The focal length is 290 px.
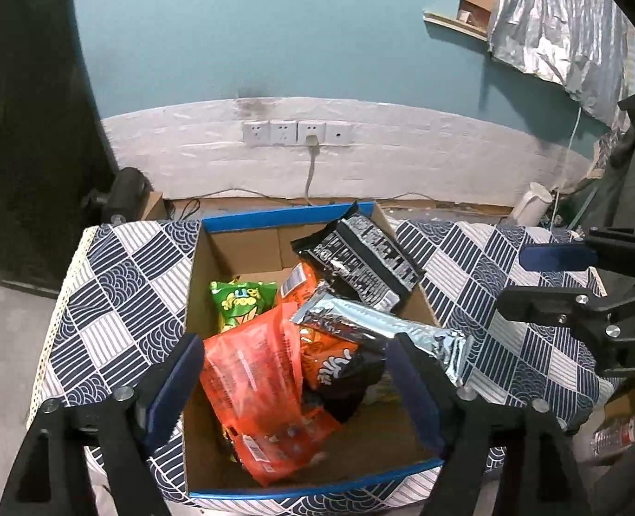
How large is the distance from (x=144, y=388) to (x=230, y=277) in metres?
0.343

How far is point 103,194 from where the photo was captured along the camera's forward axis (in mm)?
722

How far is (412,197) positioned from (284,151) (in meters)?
0.524

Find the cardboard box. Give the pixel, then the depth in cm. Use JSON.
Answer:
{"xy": [199, 313], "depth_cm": 27.2}

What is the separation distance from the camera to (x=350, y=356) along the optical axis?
0.219 meters

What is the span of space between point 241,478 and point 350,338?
18.8cm

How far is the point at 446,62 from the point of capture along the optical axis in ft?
2.094

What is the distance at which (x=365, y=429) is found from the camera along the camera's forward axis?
0.903 feet

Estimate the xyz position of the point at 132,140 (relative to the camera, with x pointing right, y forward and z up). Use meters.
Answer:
(-0.622, 0.761, 0.404)

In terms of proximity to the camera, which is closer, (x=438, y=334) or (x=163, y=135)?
(x=438, y=334)

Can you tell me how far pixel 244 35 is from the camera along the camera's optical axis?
567mm

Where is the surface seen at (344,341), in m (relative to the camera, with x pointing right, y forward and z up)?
(0.022, 0.225, -0.068)

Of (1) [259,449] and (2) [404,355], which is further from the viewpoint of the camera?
(1) [259,449]

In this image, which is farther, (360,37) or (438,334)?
(360,37)

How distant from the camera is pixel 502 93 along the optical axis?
69.0cm

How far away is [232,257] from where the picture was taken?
38.3 cm

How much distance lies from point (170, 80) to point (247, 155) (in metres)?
0.362

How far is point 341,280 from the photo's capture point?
0.246 meters
